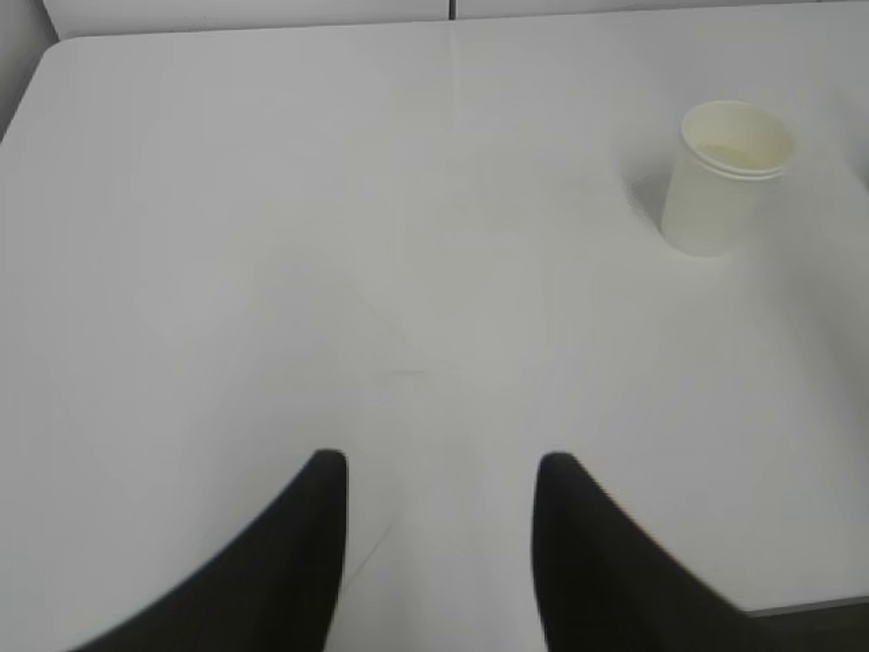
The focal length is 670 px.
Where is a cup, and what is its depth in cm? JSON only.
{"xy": [735, 146], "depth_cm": 46.5}
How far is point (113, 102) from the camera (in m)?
0.599
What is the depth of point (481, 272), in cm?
46.5
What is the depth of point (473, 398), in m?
0.401
